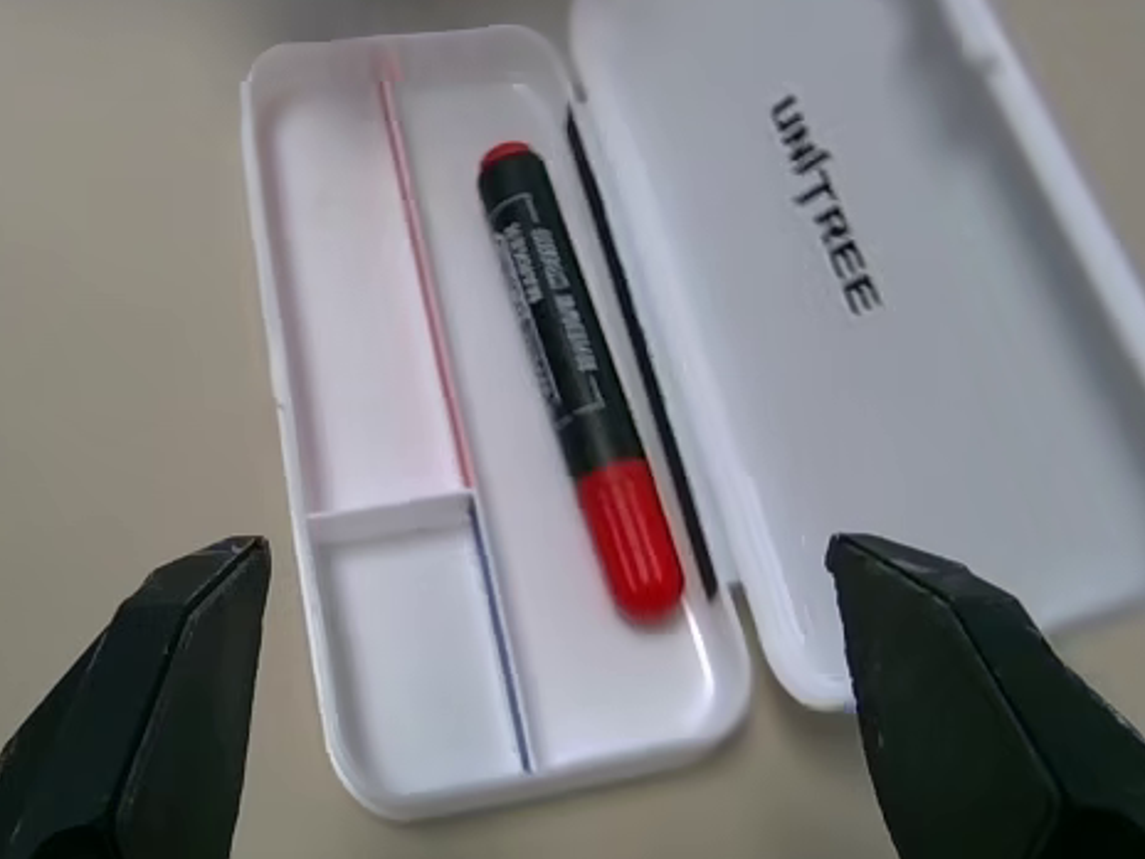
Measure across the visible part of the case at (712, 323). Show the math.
Physical span: about 15.9 cm
Endpoints: (288, 469), (1088, 194)
Span in the image = sqrt((1088 - 288)^2 + (469 - 194)^2) = 846 px
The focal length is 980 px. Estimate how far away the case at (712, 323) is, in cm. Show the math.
Depth = focal length * physical span / span in the image = 980 * 15.9 / 846 = 18.4 cm
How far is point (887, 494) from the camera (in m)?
0.18
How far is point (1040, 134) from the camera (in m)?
0.15
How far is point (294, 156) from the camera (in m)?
0.26
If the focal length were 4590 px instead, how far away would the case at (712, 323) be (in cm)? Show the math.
Depth = focal length * physical span / span in the image = 4590 * 15.9 / 846 = 86.3 cm
